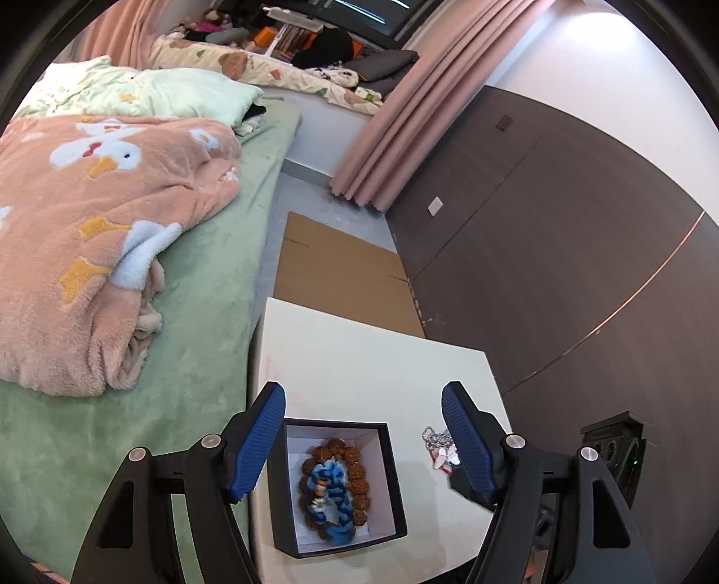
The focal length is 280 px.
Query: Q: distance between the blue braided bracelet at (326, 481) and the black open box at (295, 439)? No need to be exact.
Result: 2 in
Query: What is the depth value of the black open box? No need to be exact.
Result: 9 in
